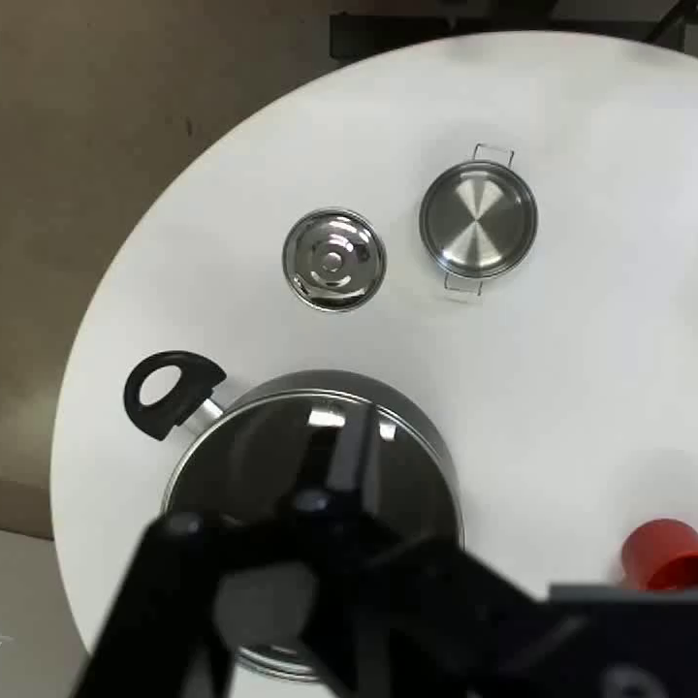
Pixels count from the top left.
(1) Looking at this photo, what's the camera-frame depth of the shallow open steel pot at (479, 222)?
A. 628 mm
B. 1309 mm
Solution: A
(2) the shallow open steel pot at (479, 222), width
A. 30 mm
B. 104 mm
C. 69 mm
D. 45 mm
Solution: B
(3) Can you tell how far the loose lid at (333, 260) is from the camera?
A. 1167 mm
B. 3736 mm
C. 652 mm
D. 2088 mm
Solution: C
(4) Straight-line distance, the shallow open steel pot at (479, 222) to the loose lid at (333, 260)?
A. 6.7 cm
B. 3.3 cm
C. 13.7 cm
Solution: C
